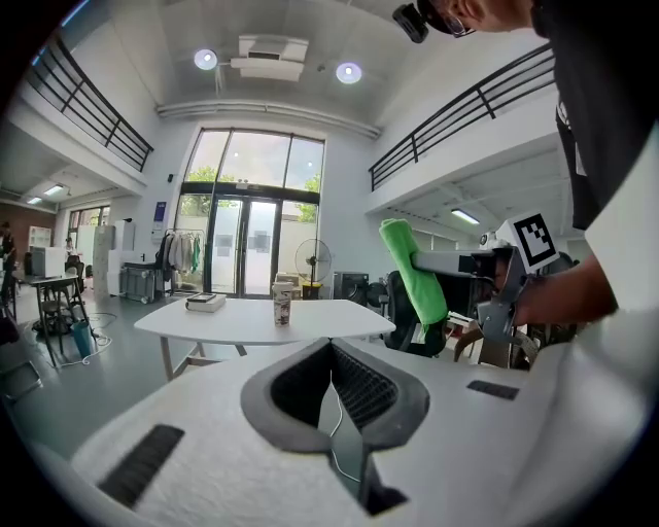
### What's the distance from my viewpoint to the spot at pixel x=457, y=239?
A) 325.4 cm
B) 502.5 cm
B

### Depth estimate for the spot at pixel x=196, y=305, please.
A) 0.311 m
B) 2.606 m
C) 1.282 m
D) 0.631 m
D

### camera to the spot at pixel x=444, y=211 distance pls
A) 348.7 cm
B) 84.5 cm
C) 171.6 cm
A

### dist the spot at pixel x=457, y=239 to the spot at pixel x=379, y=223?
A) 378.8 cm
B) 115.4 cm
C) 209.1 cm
A

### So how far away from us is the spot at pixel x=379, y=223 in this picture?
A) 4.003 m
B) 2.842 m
A

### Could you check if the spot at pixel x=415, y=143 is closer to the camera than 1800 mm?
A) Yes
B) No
B

